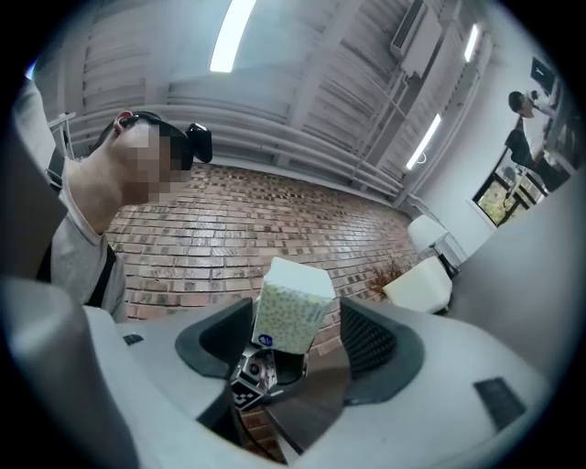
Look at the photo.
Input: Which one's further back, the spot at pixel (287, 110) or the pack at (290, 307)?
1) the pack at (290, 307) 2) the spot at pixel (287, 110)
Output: 2
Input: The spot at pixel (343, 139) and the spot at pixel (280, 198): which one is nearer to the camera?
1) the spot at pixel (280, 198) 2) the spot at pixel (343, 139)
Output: 1
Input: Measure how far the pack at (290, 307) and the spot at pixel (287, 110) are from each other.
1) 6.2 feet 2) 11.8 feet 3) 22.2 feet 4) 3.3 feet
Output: 1
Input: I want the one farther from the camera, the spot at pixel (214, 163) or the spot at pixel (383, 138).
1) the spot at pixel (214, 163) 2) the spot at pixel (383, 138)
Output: 2
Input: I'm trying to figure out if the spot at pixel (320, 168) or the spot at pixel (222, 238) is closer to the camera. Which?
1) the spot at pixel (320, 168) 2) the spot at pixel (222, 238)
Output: 2
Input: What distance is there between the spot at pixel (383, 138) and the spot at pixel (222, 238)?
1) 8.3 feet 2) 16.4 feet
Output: 1
